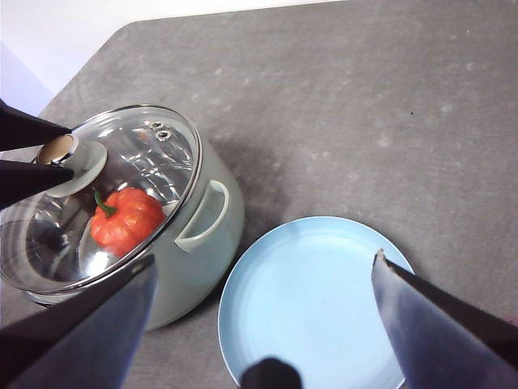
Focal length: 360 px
[request] If the camera had to dodge the lid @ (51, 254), which way should it dodge, right or left?
[reply] Right.
[request] If the arm reached for the image centre instead of the lid, which way would it need to shift to reach the lid, left or right?
[reply] Left.
